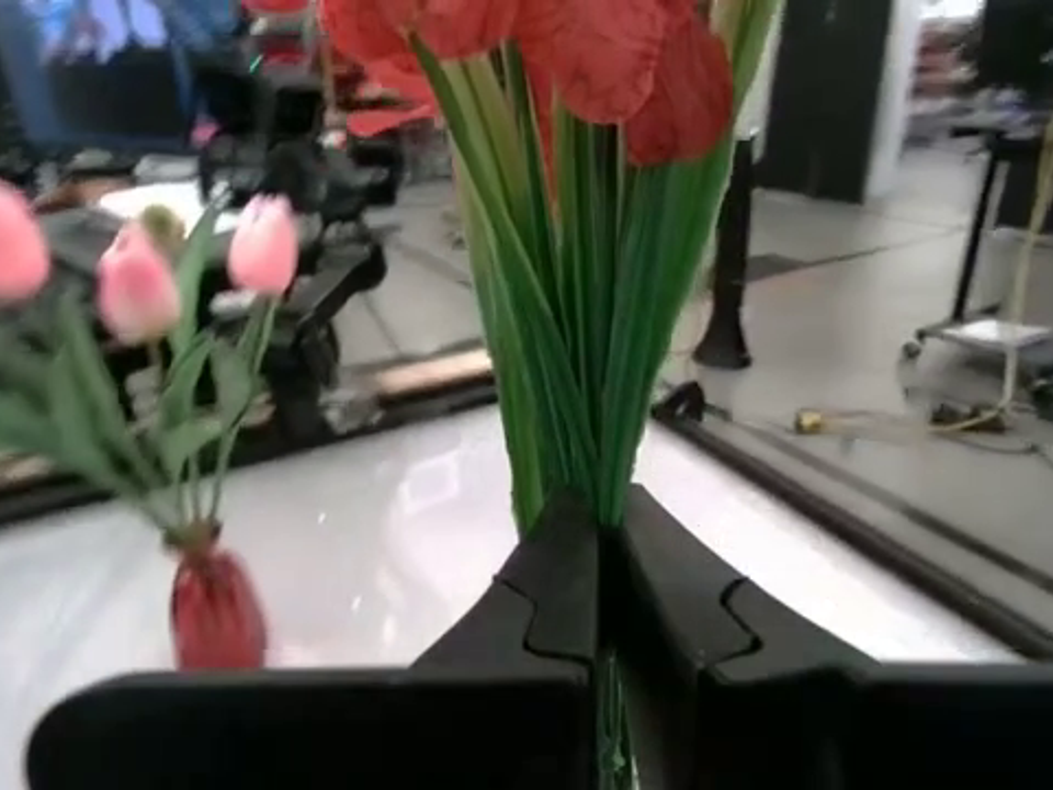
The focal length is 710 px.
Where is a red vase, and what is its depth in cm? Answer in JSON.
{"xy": [218, 615], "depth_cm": 48.1}
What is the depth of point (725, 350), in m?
3.579
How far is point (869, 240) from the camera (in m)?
5.334
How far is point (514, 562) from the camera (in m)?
0.078
